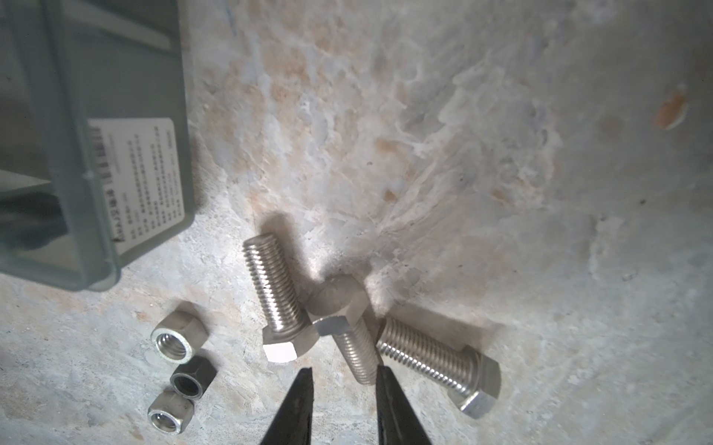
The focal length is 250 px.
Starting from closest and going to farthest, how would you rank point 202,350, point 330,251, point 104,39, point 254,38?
point 104,39 → point 254,38 → point 330,251 → point 202,350

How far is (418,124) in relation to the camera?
87 mm

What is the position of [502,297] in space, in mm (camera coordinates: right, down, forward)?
(67, 23, 106)

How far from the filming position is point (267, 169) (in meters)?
0.101

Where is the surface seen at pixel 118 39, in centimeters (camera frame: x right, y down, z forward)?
(-5.8, -4.9, 6.5)

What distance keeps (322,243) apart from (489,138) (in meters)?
0.073

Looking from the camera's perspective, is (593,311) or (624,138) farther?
(593,311)

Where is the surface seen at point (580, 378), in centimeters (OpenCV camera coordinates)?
(11.0, 5.9, 11.5)

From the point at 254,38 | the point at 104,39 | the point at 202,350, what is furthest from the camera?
the point at 202,350

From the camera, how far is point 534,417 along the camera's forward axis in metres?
0.128

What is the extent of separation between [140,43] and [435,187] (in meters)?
0.101

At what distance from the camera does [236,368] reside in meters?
0.149

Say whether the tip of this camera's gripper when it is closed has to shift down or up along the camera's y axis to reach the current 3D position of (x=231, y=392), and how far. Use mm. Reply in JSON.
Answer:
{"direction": "down", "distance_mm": 39}

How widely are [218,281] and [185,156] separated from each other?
0.193 feet

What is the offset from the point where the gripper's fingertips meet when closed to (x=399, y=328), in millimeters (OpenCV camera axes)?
(25, -14, 16)

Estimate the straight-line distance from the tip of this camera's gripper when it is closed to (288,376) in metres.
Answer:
0.063

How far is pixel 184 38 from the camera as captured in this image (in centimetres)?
8.8

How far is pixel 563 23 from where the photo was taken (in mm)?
72

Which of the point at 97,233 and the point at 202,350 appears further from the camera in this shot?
the point at 202,350

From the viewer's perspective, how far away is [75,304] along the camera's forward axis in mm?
150

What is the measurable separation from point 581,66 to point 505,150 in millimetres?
27

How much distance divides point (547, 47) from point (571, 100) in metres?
0.017

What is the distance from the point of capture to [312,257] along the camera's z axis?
0.113 metres

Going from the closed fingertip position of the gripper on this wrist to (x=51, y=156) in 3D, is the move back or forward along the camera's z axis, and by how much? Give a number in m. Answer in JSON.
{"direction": "back", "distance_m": 0.038}

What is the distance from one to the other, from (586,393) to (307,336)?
13.4 cm

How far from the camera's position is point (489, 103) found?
0.268 ft

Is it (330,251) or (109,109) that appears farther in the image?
(330,251)
